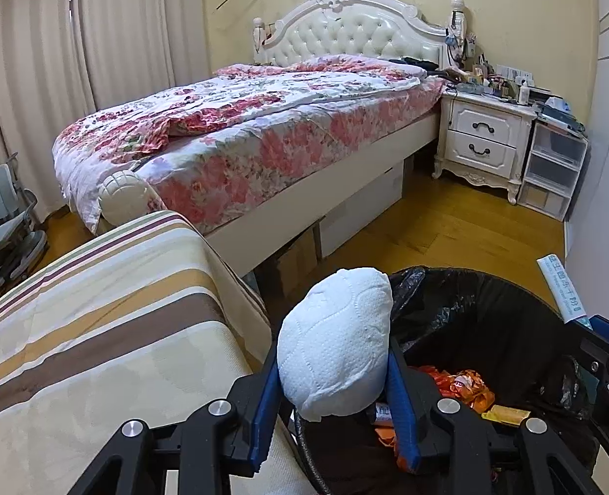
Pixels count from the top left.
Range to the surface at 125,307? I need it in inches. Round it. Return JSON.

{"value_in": 8}

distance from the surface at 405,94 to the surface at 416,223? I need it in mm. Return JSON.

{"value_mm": 605}

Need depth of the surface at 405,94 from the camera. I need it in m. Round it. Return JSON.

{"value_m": 1.13}

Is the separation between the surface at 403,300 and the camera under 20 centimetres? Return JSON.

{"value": false}

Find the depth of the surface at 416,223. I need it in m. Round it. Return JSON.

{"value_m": 1.35}

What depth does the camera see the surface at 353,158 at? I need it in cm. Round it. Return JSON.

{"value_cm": 101}

